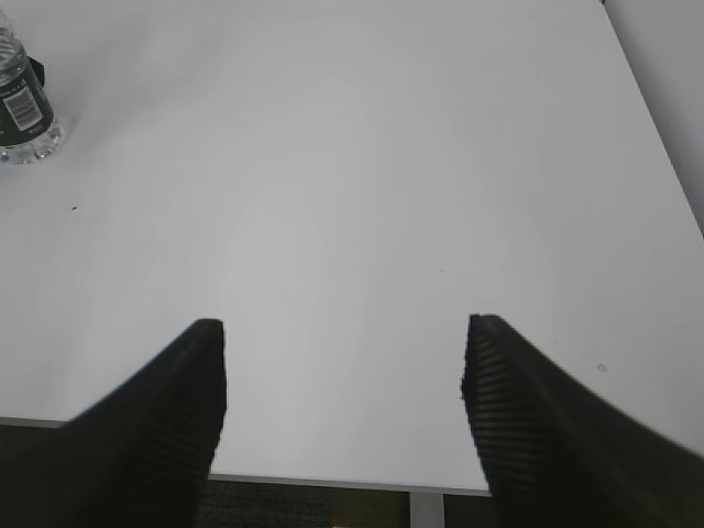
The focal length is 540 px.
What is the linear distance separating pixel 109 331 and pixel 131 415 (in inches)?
12.74

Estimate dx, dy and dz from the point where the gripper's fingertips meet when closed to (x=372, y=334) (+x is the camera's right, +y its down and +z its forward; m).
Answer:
(0.014, 0.040, 0.266)

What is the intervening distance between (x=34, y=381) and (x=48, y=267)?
0.088 meters

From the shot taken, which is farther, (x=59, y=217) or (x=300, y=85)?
(x=300, y=85)

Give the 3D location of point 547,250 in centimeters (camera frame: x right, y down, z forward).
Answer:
(15.8, 0.5, 44.5)

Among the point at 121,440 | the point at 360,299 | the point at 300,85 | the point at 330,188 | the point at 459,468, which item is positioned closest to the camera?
the point at 121,440

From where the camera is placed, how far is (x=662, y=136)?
0.569m

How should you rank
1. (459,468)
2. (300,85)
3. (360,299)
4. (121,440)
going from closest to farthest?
1. (121,440)
2. (459,468)
3. (360,299)
4. (300,85)

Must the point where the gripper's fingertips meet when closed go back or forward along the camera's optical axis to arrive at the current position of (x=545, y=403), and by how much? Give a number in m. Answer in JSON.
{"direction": "back", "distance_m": 0.038}

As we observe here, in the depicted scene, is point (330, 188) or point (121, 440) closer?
point (121, 440)

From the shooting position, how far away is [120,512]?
68 mm

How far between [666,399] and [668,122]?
31.3 centimetres

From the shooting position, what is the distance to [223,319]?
0.384 m

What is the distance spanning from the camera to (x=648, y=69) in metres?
0.592

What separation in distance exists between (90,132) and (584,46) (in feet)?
1.738

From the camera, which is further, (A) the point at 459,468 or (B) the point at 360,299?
(B) the point at 360,299

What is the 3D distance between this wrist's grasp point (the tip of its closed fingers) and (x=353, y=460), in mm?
241

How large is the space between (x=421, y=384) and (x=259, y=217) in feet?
0.609

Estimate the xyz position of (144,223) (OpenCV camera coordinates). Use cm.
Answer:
(-16.6, -1.6, 42.7)

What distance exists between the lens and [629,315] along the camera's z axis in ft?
1.361

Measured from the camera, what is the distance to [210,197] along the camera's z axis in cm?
44.8

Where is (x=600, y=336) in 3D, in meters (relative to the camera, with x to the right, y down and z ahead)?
(0.181, 0.068, 0.402)

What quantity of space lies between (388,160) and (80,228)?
0.261 meters

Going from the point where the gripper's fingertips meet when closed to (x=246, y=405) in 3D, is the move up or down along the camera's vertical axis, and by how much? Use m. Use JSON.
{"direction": "down", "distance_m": 0.079}

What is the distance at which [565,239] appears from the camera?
1.487ft

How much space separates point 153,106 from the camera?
0.506 meters

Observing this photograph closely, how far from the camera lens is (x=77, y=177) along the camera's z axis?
44.9cm
